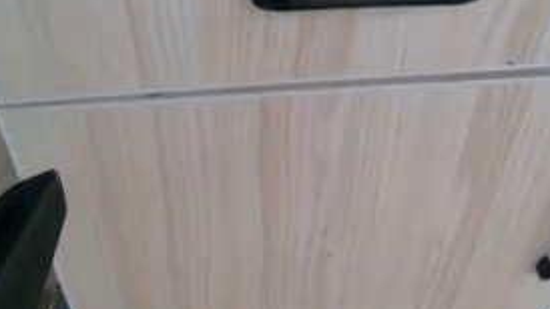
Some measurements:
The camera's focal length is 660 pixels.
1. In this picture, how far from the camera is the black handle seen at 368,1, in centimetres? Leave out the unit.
38.1
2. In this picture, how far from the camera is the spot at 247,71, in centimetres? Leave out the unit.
42.1
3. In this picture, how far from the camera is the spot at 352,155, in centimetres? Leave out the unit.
49.1
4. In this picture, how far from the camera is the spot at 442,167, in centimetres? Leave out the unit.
51.3
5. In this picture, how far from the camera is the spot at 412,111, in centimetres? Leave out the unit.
46.6
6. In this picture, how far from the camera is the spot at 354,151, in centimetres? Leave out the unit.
48.7
